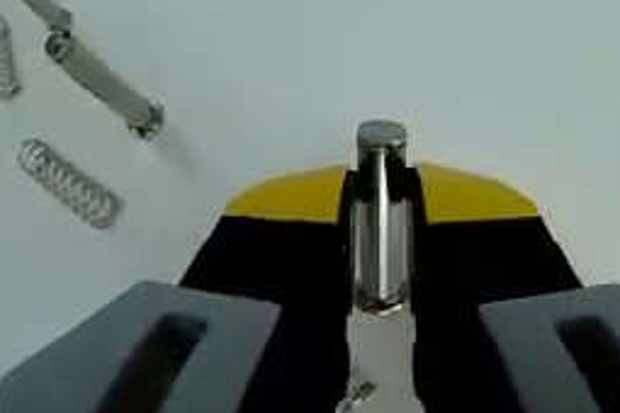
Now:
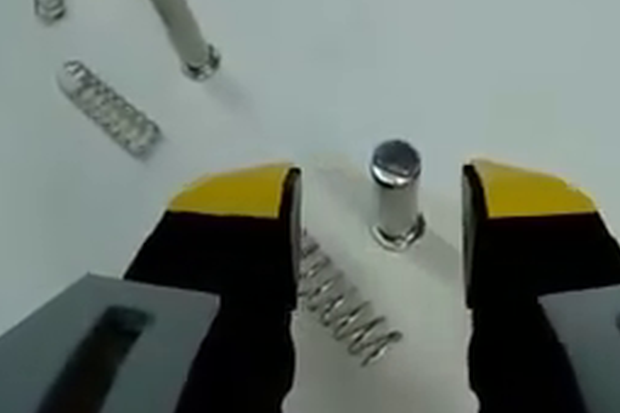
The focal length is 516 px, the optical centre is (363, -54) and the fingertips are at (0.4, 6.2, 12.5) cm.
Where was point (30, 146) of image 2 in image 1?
[7, 231]
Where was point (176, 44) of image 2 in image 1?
[116, 110]
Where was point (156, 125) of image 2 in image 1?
[113, 194]
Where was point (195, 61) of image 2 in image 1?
[139, 122]
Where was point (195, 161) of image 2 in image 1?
[158, 221]
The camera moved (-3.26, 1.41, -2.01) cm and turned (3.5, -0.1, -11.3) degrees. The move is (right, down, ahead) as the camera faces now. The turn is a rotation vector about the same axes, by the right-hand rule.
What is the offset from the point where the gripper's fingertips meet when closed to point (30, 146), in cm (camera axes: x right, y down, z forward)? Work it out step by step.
Match in image 1: (7, 231)
Lens distortion: too large to triangulate
Depth by eye ≈ 16.7 cm
Right of the camera ≈ -13.6 cm
Down from the camera ≈ 8.2 cm
Offset = (right, down, depth) - fingertips = (-13.6, 8.2, 16.7) - (0.4, 6.2, 12.5) = (-14.0, 2.0, 4.2) cm
Is that point where the fingertips would close? no
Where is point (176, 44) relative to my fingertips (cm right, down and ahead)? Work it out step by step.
Match in image 1: (116, 110)
Lens distortion: too large to triangulate
Depth by eye ≈ 18.2 cm
Right of the camera ≈ -7.0 cm
Down from the camera ≈ 3.7 cm
Offset = (right, down, depth) - fingertips = (-7.0, 3.7, 18.2) - (0.4, 6.2, 12.5) = (-7.4, -2.5, 5.7) cm
Is that point where the fingertips would close? no
